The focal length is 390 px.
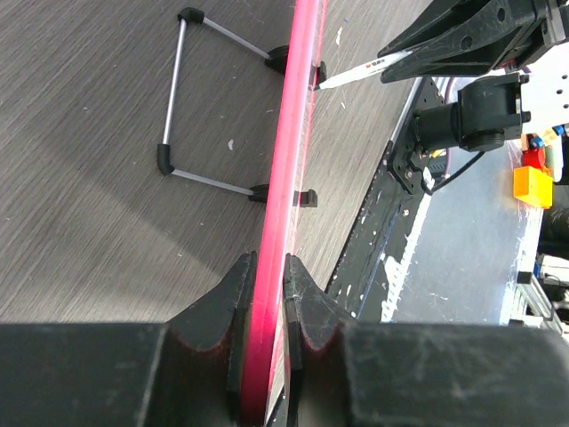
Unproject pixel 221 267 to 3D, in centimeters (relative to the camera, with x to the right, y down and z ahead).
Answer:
(-5.9, 5.0, 35.6)

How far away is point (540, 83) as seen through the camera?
0.459m

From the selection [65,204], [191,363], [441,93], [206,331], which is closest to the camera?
[191,363]

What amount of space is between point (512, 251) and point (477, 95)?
47.8cm

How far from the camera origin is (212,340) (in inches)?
2.69

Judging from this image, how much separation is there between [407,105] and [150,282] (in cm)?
46.2

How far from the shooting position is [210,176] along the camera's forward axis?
0.354 m

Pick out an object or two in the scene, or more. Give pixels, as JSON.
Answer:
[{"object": "wire stand", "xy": [173, 93]}]

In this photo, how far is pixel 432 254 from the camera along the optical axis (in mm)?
607

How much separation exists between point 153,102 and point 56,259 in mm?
147

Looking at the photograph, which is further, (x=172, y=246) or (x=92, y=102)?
(x=172, y=246)

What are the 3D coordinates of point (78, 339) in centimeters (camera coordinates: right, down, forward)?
(-1.8, 1.1, 3.3)

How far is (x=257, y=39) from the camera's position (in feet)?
1.312

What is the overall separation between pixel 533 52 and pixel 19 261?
366mm

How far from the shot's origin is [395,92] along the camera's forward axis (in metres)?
0.570

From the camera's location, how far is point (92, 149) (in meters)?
0.286

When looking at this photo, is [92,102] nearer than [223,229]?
Yes

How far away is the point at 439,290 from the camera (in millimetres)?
616
